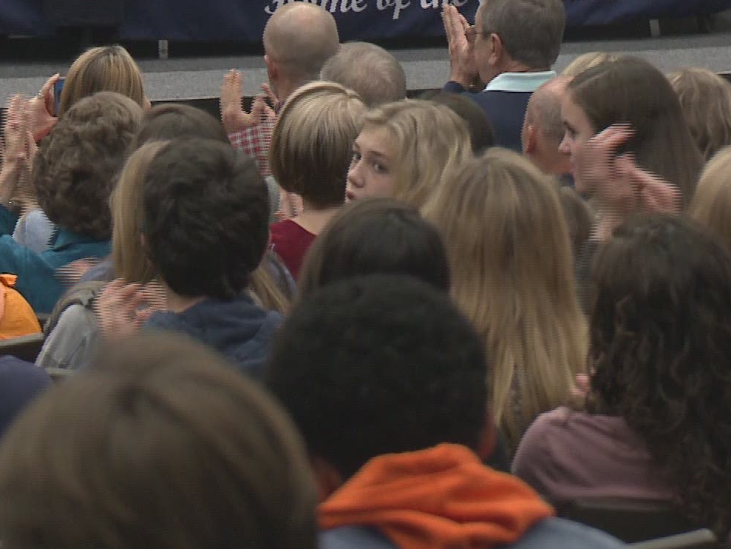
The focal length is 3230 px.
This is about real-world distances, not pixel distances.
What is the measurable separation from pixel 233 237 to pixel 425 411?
224 cm

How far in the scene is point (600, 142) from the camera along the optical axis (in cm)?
647

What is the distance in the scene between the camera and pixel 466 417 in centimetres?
308

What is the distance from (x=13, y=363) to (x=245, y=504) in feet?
9.90

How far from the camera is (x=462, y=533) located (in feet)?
8.87

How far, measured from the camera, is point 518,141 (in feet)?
30.7

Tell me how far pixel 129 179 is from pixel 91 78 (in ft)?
11.6

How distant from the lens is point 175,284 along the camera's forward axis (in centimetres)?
528

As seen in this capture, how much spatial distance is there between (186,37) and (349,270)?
29.7ft

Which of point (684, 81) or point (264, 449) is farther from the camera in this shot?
point (684, 81)

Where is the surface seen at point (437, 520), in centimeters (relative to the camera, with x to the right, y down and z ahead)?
(6, 21, 273)

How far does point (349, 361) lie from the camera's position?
301cm

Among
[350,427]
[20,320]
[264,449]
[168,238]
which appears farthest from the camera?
[20,320]

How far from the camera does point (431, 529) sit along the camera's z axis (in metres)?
2.72

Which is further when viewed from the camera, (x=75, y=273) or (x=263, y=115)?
(x=263, y=115)

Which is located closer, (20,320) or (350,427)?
(350,427)

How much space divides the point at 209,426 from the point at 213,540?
0.23ft

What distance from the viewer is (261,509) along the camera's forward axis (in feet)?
6.72

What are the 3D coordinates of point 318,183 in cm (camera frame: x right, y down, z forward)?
(-10, -20, 709)

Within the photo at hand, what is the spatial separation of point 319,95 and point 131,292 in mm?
1983

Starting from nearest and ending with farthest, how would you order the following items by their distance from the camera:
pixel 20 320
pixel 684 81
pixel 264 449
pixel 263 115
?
pixel 264 449
pixel 20 320
pixel 684 81
pixel 263 115

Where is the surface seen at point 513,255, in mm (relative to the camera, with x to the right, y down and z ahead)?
(239, -30, 5223)

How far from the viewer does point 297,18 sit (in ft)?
32.7
